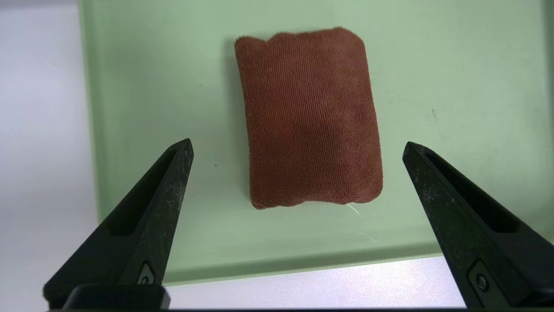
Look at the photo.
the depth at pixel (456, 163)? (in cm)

23.3 centimetres.

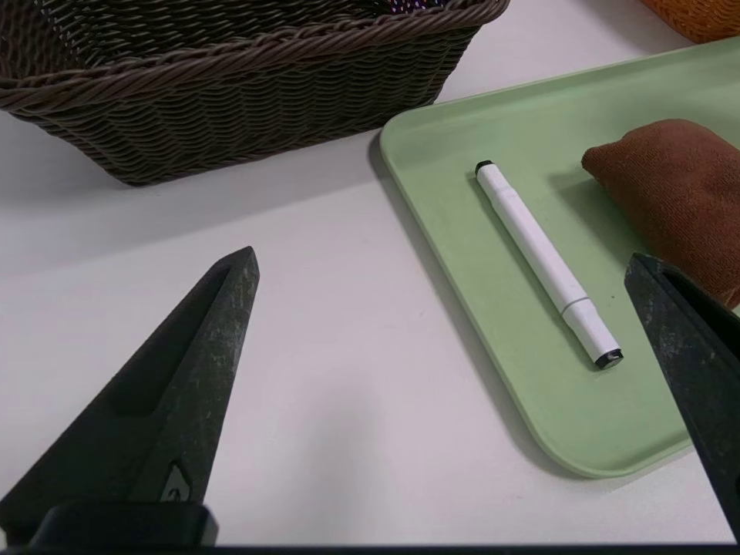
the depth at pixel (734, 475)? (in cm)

7.8 centimetres.

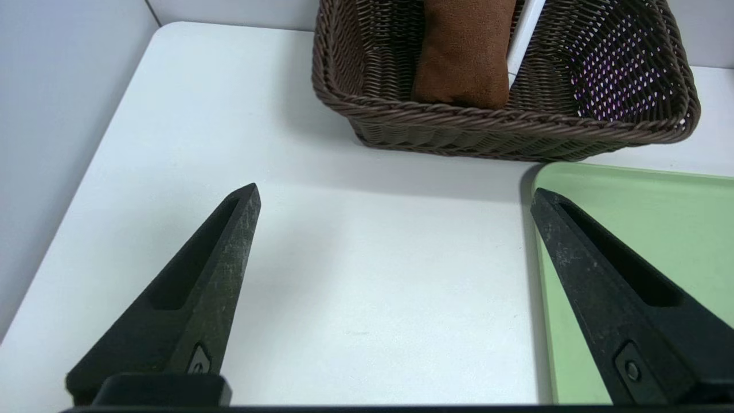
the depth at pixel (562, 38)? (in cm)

39.8 centimetres.

